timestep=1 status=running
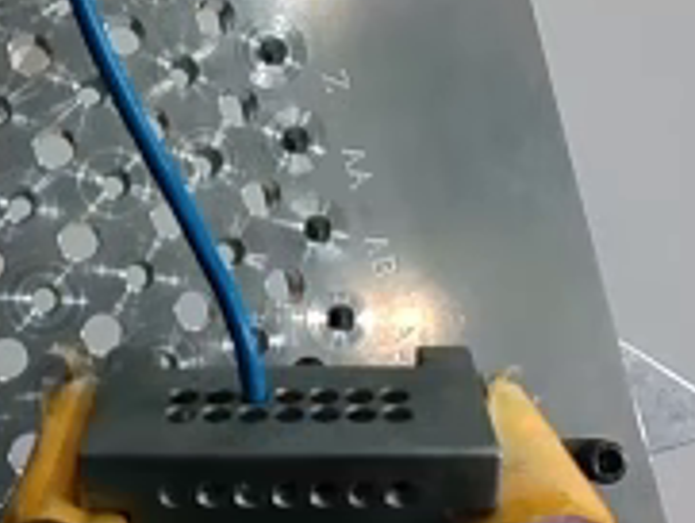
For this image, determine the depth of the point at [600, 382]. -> Around 267 mm
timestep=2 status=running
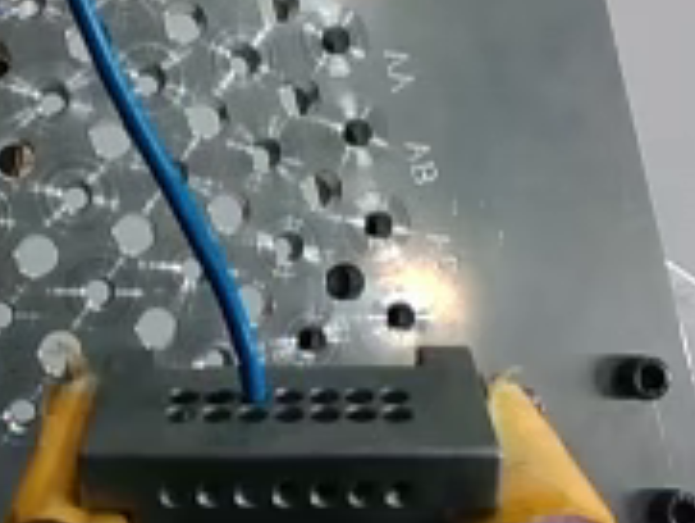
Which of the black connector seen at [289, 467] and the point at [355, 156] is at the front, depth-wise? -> The black connector seen at [289, 467]
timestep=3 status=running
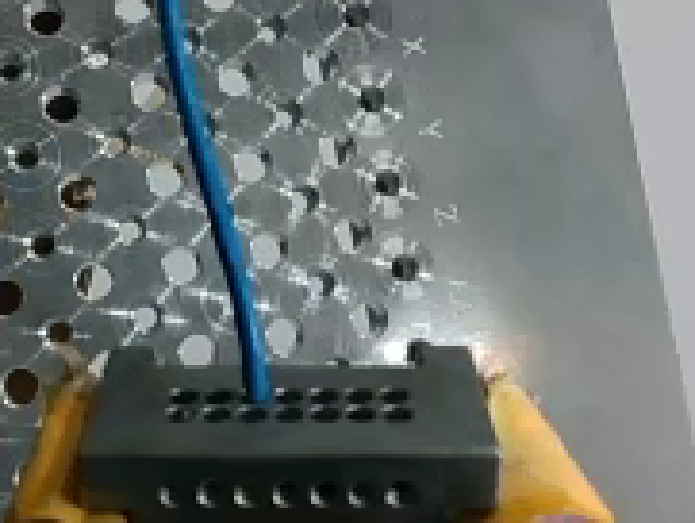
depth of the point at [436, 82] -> Around 273 mm
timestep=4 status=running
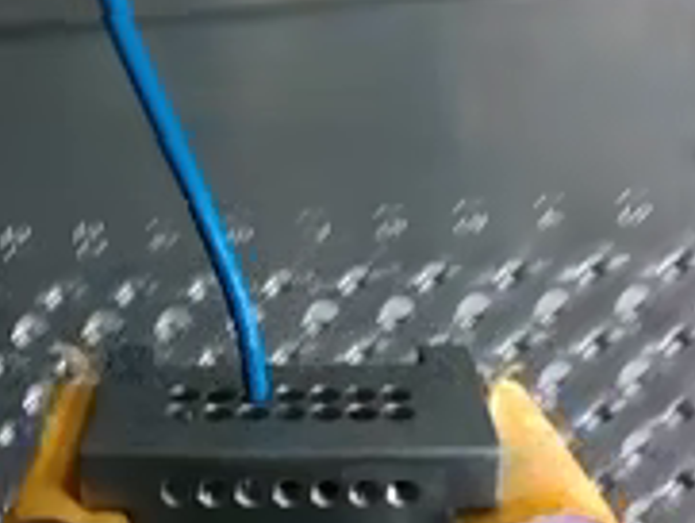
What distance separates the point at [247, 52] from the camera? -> Around 286 mm
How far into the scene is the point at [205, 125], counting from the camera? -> Around 292 mm
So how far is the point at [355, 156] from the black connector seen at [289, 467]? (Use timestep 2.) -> Around 138 mm
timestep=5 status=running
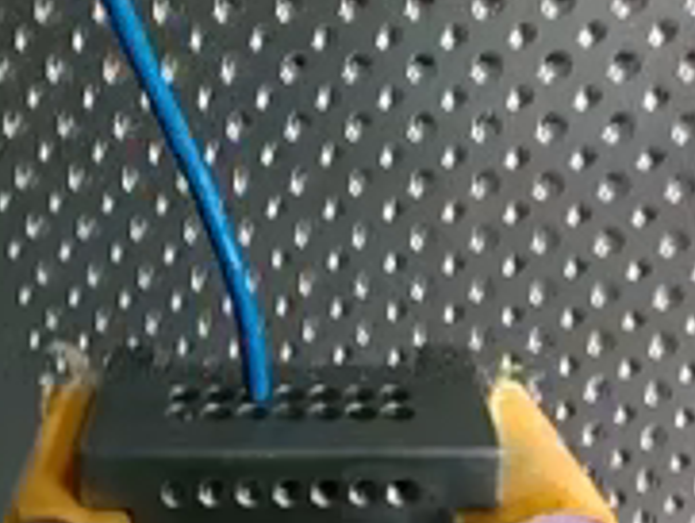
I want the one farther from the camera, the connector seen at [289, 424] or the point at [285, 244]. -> The point at [285, 244]
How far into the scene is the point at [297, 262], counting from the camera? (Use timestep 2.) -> Around 240 mm
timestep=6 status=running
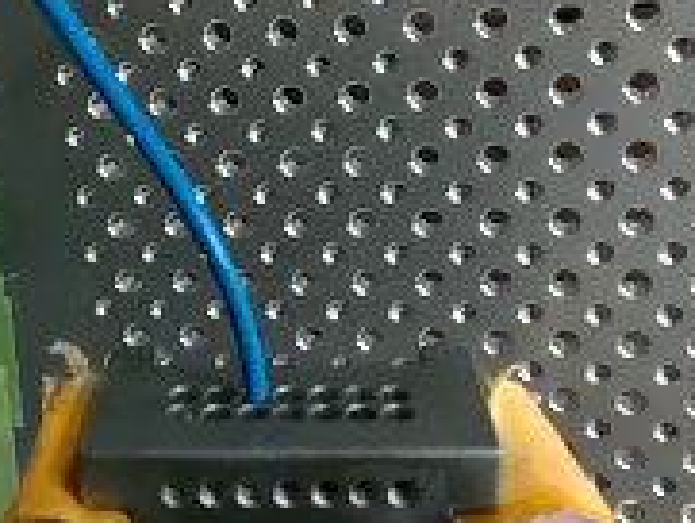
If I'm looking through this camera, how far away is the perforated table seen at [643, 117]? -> Around 332 mm
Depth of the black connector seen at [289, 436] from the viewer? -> Around 115 mm
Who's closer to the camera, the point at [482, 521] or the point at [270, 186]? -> The point at [482, 521]
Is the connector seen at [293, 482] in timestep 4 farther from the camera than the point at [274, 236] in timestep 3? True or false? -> False
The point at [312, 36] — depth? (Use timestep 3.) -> Around 268 mm
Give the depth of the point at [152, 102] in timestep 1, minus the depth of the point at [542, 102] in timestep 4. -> -43 mm
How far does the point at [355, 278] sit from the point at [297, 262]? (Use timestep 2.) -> Around 13 mm
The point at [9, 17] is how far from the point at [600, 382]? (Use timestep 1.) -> Around 152 mm
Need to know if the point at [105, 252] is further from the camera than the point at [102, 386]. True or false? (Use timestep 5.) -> True
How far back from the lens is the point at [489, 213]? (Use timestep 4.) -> Around 294 mm
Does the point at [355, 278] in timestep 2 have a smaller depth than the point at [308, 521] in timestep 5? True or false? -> False
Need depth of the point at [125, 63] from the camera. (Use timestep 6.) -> Around 351 mm
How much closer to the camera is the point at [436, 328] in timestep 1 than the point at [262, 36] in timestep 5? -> 112 mm
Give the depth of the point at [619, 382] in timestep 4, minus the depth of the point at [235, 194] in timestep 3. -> 43 mm
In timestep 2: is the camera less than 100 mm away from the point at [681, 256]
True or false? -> False
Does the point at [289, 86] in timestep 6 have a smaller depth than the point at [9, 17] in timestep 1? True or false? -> False
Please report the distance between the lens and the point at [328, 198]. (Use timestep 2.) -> Around 243 mm
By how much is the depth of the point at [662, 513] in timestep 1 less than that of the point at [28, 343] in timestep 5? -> 177 mm
